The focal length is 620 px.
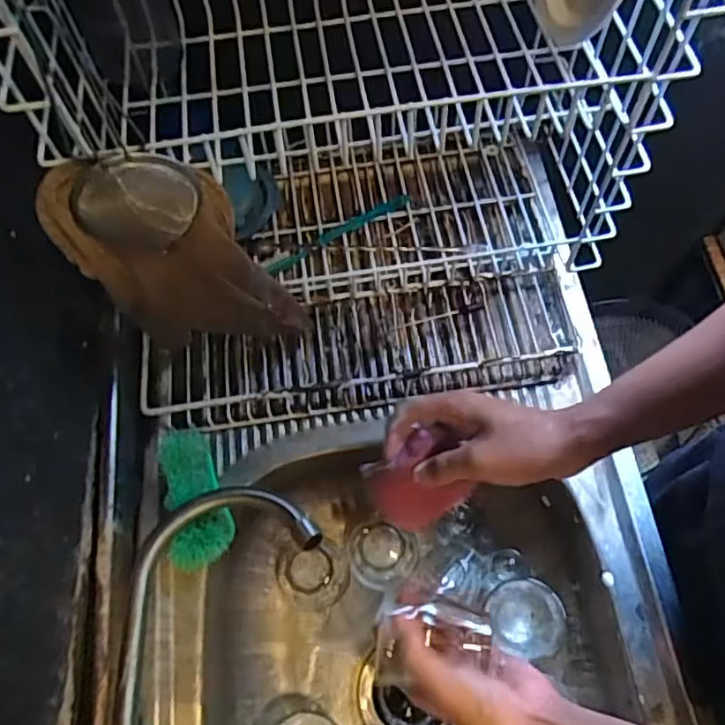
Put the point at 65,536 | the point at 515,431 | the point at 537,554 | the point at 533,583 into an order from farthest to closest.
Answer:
the point at 537,554 > the point at 533,583 > the point at 65,536 > the point at 515,431

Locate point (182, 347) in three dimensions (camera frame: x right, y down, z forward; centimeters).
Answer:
(-18.6, -1.6, 63.7)

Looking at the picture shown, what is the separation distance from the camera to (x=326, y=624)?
674 millimetres

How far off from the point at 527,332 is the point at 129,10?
0.489 m

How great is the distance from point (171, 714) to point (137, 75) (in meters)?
0.577

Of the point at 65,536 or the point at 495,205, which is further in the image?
the point at 495,205

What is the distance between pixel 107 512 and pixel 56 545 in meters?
0.066

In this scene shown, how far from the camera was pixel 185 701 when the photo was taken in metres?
0.529

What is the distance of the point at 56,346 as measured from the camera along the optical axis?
1.677ft

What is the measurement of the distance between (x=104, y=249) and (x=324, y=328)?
0.860ft

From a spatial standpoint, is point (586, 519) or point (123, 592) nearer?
point (123, 592)

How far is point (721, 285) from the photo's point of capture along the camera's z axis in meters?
1.069

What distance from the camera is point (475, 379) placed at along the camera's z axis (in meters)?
0.635

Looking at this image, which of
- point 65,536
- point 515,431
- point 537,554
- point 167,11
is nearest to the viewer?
point 515,431

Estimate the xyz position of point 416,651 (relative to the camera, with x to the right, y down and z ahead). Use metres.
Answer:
(0.040, 0.214, 0.458)

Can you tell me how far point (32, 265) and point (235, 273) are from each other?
0.517 ft

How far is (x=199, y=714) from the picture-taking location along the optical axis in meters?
0.527

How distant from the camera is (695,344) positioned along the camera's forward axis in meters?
0.403

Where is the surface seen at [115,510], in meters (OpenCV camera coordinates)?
(-0.214, 0.128, 0.538)

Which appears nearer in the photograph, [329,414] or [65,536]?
[65,536]

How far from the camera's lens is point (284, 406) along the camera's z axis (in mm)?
633

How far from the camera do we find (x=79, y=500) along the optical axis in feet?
1.702

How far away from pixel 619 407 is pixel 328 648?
0.425 meters
